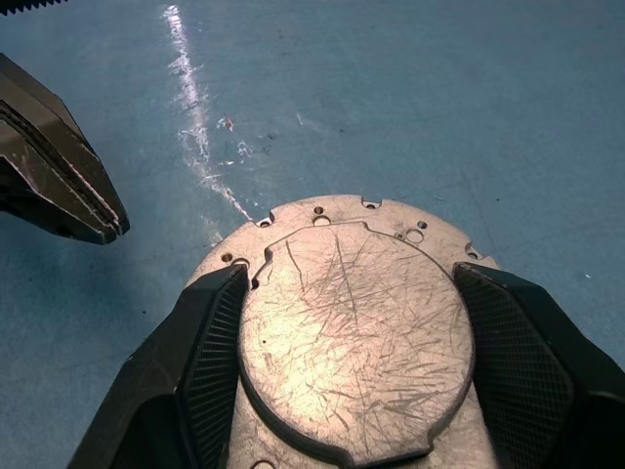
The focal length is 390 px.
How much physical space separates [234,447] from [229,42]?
0.775ft

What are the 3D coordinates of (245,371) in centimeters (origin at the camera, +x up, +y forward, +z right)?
(-2.9, 8.2, -1.3)

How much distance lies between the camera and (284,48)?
0.242 metres

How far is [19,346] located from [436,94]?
0.228 meters

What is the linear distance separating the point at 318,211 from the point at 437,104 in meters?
0.135

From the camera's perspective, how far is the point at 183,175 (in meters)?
0.179

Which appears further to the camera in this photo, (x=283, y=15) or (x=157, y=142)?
(x=283, y=15)

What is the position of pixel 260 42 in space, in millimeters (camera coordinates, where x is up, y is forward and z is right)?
(122, 244, -29)

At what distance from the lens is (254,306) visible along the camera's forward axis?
0.093 metres

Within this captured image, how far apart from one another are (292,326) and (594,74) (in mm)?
266

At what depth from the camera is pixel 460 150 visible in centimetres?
19.6

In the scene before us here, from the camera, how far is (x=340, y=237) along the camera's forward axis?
10.4 cm

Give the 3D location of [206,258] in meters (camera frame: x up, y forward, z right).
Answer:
(-0.006, 0.107, -0.028)

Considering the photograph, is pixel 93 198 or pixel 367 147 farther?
pixel 367 147

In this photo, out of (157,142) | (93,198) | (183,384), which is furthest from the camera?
(157,142)

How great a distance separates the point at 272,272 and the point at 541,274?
12.0cm

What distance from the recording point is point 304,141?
7.66 inches

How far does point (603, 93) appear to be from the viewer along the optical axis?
229 mm

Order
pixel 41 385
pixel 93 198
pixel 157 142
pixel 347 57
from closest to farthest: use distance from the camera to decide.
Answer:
pixel 93 198, pixel 41 385, pixel 157 142, pixel 347 57

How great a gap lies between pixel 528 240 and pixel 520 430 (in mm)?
116

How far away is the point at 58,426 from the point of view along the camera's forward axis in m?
0.118

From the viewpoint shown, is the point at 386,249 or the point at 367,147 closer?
the point at 386,249

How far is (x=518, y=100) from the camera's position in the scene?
0.223 metres
